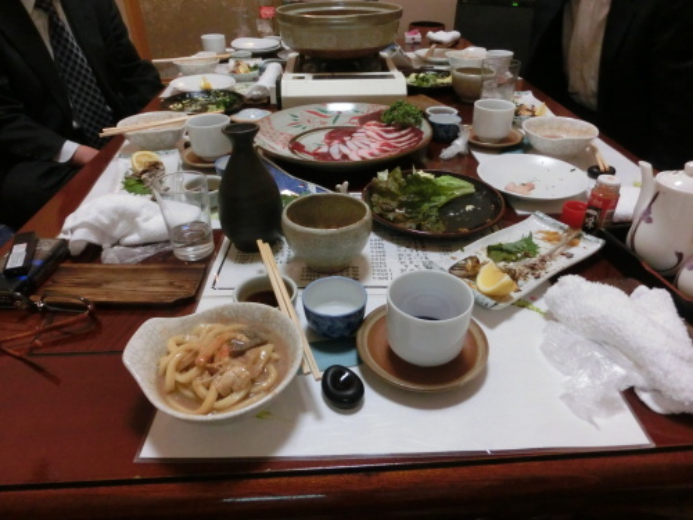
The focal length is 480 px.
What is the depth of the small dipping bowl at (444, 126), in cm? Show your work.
Edge pixels: (427, 120), (461, 120)
Real span ≈ 7.1 cm
Span in the image = 461 − 427 = 34 px
Distance = focal length × real span ÷ span in the image = 480 × 7.1 ÷ 34 = 100.2 cm
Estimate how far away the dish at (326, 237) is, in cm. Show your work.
Edge pixels: (281, 226), (372, 226)
Real span ≈ 11.8 cm
Span in the image = 372 − 281 = 91 px
Distance = focal length × real span ÷ span in the image = 480 × 11.8 ÷ 91 = 62.2 cm
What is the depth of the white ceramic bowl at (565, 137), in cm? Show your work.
Edge pixels: (521, 127), (598, 134)
Real span ≈ 15.3 cm
Span in the image = √((598 − 521)² + (134 − 127)²) = 77 px
Distance = focal length × real span ÷ span in the image = 480 × 15.3 ÷ 77 = 95.4 cm
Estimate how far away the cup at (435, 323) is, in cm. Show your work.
Edge pixels: (429, 270), (429, 366)
Real span ≈ 9.1 cm
Span in the image = 366 − 270 = 96 px
Distance = focal length × real span ÷ span in the image = 480 × 9.1 ÷ 96 = 45.5 cm
